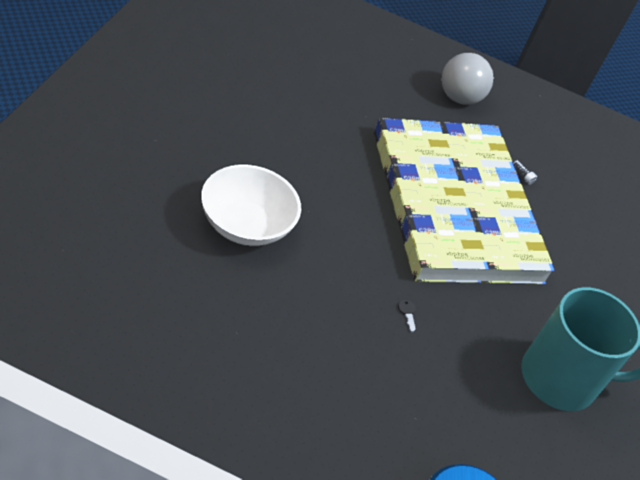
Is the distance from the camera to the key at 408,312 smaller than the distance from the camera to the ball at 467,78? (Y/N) Y.
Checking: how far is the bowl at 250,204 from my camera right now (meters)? 1.072
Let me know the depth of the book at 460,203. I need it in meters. 1.121
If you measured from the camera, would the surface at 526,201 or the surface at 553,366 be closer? surface at 553,366
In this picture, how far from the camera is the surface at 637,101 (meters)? 2.653
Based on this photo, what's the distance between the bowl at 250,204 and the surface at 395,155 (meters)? 0.193
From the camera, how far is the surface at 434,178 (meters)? 1.139
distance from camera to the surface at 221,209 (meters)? 1.055
